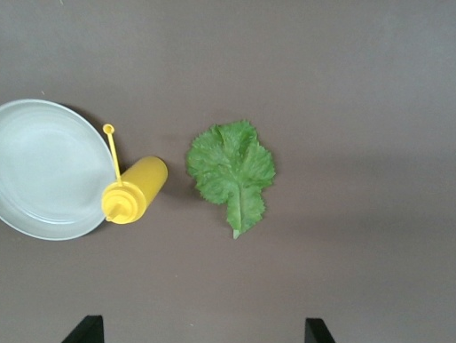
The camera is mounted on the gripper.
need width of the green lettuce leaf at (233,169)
about 0.110 m

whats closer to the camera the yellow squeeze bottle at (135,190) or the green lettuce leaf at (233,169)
the yellow squeeze bottle

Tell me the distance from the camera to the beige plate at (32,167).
about 0.484 m

